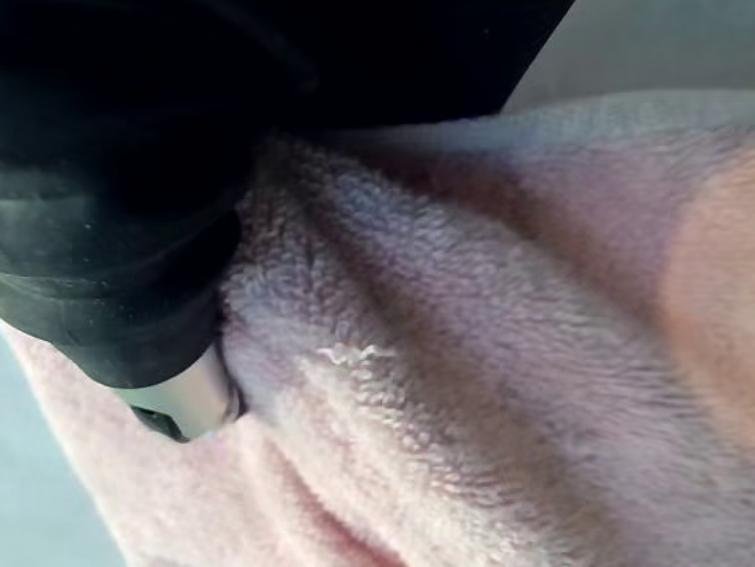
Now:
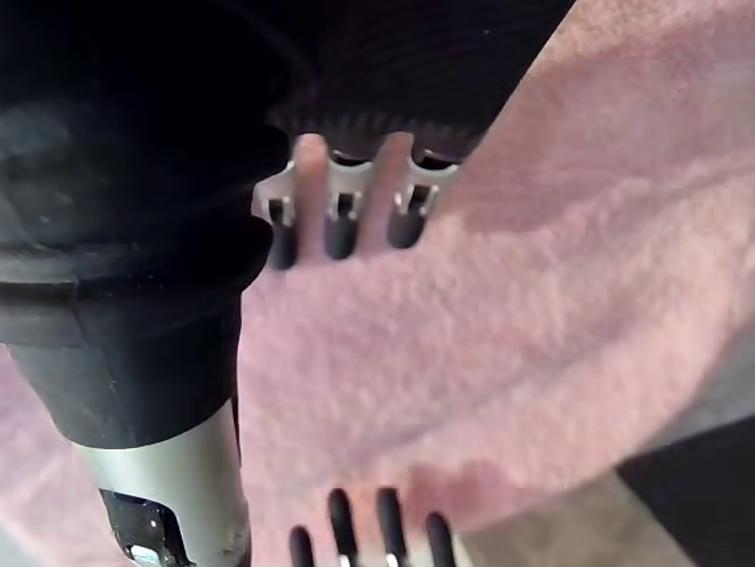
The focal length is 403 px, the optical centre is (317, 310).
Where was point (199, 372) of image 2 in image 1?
on the gripper
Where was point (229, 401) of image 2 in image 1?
on the gripper
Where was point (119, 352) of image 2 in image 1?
on the gripper
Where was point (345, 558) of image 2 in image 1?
out of view
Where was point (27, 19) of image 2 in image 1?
on the gripper
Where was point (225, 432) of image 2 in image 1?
on the gripper
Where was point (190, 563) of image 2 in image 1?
on the gripper
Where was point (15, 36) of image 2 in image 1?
on the gripper
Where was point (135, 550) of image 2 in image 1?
on the gripper
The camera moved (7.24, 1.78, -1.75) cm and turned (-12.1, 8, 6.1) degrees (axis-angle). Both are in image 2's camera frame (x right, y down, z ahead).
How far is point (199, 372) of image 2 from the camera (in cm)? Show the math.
In image 1: it moves with the camera, so can't triangulate
Depth by eye ≈ 6.4 cm
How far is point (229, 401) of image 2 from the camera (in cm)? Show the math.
In image 1: it moves with the camera, so can't triangulate
Depth by eye ≈ 7.1 cm
